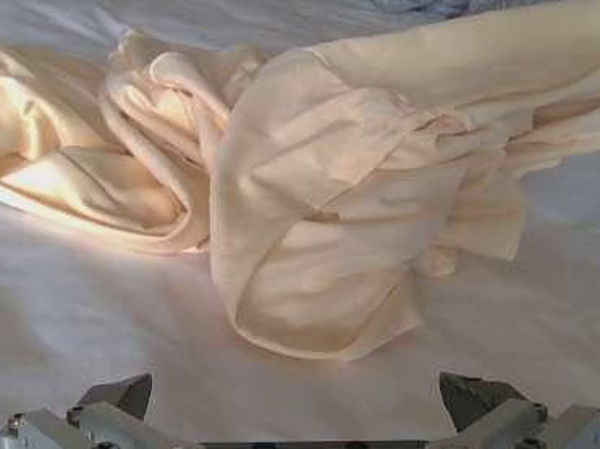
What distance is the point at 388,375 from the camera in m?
0.276

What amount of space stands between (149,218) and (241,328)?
9.2 centimetres

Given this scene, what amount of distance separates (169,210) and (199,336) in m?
0.085

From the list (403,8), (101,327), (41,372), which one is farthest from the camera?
(403,8)

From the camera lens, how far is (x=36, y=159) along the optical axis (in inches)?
13.00

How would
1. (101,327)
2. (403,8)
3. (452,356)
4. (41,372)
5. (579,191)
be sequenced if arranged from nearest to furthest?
(41,372) < (101,327) < (452,356) < (579,191) < (403,8)

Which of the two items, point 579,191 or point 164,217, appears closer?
point 164,217

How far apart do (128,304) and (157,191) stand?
8.0 cm

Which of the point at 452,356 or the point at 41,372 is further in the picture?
the point at 452,356

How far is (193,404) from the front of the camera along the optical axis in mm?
232

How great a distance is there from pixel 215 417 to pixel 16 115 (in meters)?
0.203

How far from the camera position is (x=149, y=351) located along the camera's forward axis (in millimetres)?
250

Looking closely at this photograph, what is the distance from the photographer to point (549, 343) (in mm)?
333

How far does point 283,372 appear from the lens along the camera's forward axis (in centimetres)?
26.1

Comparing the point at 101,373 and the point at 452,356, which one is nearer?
the point at 101,373

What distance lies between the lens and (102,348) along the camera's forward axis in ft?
0.806

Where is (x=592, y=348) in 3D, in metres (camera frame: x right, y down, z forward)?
(0.152, 0.065, 0.339)

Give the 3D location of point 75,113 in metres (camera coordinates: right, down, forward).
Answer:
(-0.124, -0.061, 0.347)

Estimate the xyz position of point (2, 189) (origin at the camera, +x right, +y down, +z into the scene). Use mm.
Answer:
(-152, -18, 318)

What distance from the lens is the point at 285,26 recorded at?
944 mm

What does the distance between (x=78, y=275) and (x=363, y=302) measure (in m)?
0.128

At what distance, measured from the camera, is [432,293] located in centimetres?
35.0

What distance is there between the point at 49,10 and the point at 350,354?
618mm
